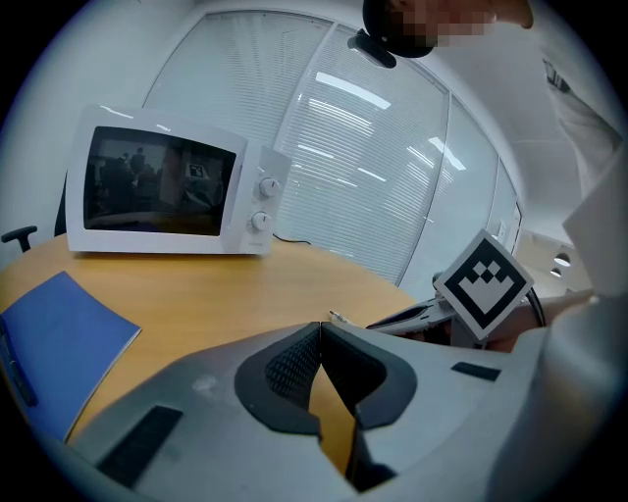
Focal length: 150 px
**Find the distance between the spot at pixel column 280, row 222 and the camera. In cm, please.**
71.5

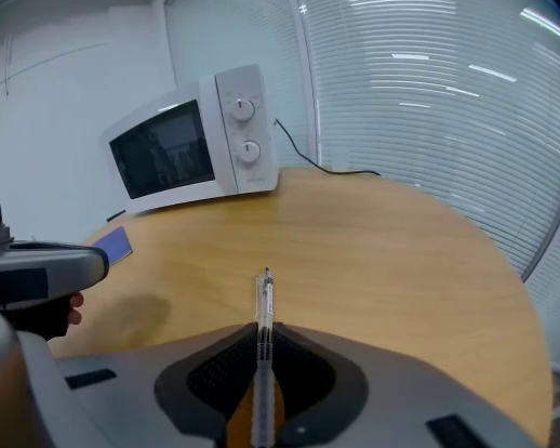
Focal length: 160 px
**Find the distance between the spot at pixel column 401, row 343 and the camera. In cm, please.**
8.2

